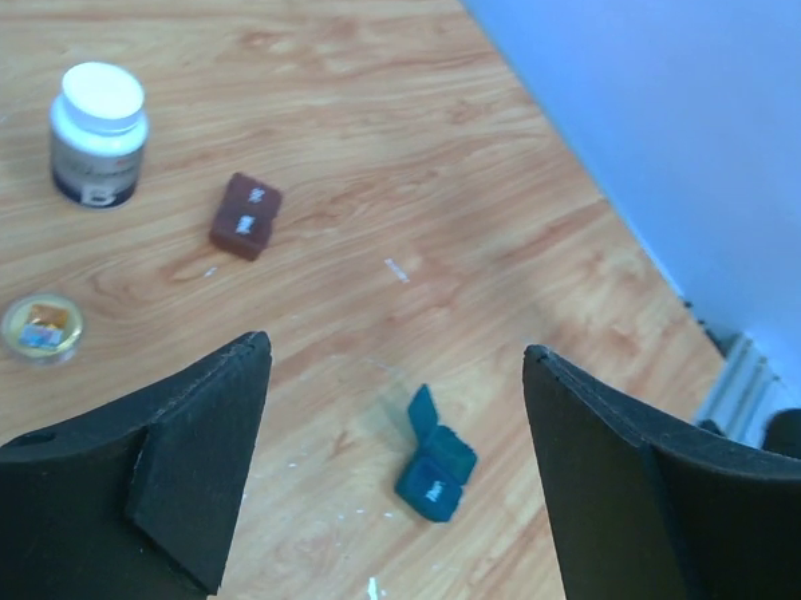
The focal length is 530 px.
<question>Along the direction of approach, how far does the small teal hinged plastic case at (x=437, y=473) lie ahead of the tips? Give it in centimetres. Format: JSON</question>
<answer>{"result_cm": 4.9}</answer>
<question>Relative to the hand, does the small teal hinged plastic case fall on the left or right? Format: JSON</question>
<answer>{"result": "right"}</answer>
